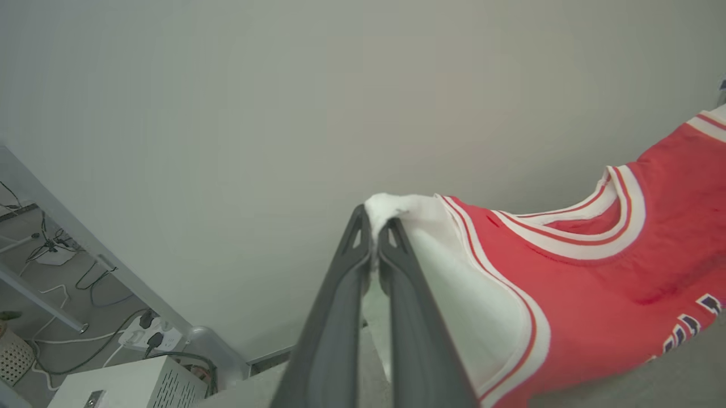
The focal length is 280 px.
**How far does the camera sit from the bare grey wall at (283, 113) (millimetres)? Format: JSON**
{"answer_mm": 331}

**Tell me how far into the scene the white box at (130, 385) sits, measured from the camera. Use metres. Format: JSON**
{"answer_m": 0.52}

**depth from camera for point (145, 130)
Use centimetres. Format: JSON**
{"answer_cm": 31}

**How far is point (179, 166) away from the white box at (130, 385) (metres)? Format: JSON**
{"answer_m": 0.51}

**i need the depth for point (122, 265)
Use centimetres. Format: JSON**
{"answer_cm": 39}

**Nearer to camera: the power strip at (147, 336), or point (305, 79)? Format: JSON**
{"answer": "point (305, 79)"}

